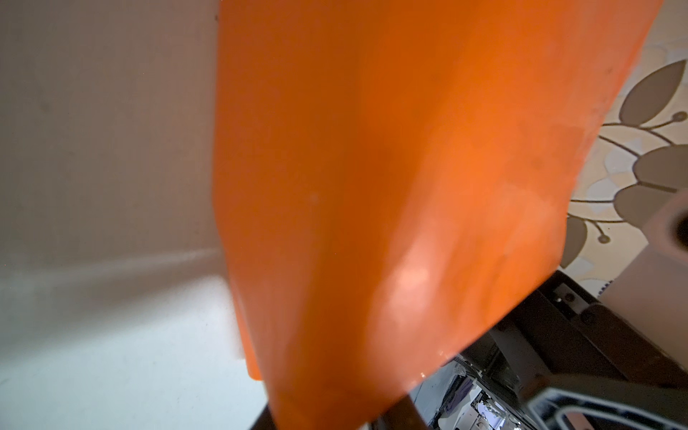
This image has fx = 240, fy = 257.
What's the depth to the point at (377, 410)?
About 2.6 inches.
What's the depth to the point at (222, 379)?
About 5.1 inches.
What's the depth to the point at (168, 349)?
About 4.0 inches.
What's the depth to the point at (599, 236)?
About 20.0 inches.
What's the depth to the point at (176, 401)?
About 4.5 inches.
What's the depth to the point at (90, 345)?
About 3.3 inches.
